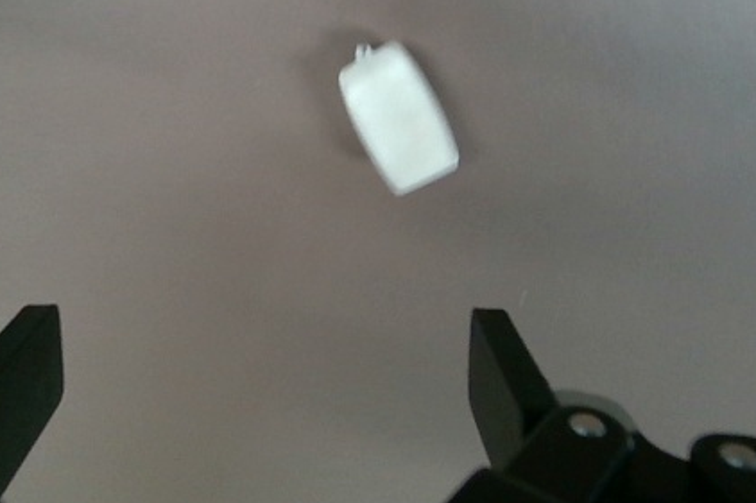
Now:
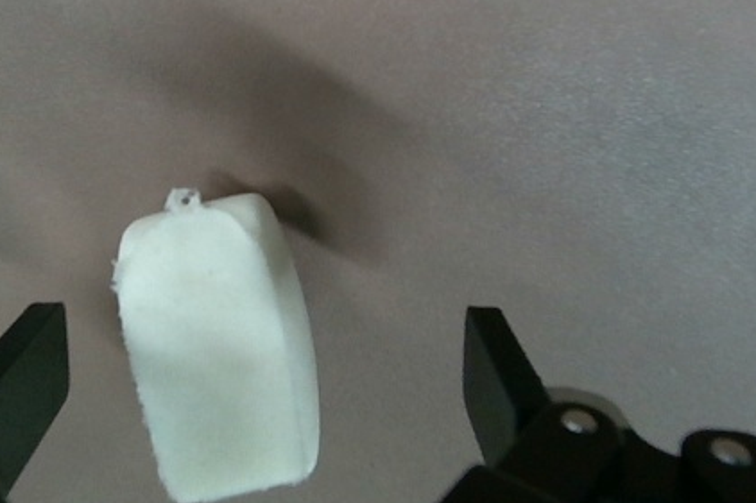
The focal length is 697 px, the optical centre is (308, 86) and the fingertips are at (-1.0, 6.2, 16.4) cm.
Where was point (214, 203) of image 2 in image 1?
[379, 49]
